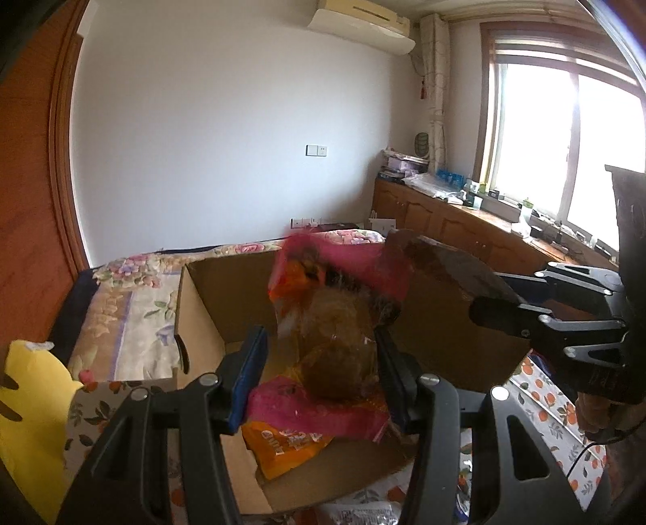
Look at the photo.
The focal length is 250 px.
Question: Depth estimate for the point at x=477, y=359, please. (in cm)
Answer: 24.0 cm.

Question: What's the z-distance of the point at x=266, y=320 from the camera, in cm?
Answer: 30.4 cm.

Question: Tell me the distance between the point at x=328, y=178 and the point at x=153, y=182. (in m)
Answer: 1.371 m.

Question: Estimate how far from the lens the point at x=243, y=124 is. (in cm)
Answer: 146.2 cm.

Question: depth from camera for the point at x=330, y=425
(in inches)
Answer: 3.2 in.

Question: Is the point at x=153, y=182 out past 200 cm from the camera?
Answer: No.

